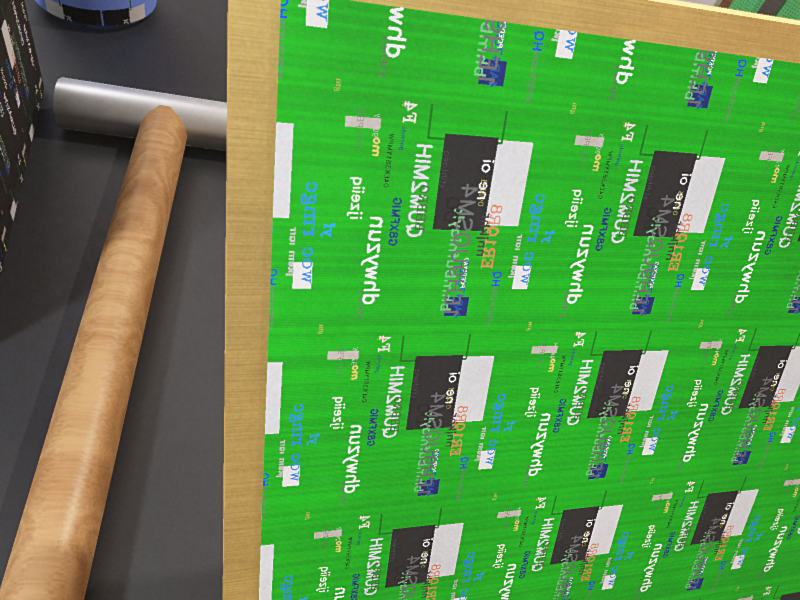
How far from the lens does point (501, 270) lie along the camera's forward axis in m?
0.148

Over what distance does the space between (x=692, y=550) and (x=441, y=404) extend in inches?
4.55

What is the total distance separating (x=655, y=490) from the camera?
0.631 ft

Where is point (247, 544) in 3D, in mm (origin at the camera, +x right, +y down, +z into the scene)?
(-39, 62, 159)

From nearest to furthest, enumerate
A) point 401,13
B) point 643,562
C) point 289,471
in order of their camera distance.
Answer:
1. point 401,13
2. point 289,471
3. point 643,562

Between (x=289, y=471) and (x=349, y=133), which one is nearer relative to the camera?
(x=349, y=133)

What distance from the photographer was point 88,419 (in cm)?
22.7

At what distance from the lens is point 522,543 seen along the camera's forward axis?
0.608ft

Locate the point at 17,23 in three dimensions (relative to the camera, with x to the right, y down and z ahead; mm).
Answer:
(-191, -138, 314)

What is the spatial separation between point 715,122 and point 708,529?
13.4 centimetres

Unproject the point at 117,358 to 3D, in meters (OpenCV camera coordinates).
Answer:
(-0.111, 0.023, 0.246)

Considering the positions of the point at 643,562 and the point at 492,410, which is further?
the point at 643,562

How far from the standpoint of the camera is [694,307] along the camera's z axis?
168 mm

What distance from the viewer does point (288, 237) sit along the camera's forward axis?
0.131 meters

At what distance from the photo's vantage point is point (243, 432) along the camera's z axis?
0.479 ft

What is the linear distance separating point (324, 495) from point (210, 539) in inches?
3.97

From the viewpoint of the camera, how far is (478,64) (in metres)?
0.128

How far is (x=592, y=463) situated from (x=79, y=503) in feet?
0.547

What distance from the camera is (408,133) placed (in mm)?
129

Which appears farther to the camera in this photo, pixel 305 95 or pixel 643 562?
pixel 643 562

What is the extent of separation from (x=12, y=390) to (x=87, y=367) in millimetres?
41

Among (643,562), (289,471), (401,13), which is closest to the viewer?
(401,13)

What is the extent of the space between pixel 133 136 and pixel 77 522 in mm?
221
